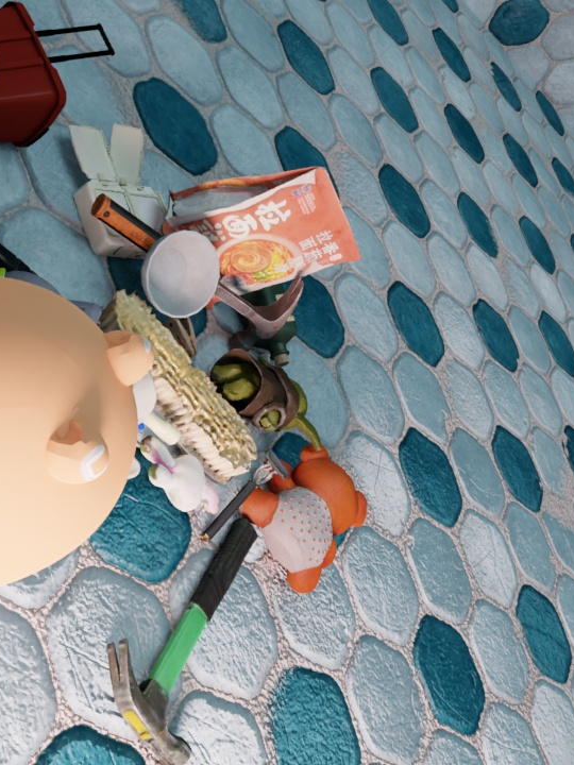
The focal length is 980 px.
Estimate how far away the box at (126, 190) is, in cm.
127.3
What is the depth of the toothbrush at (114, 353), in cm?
113.4
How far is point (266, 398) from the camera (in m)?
1.24
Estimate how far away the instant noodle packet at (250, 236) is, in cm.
127.5
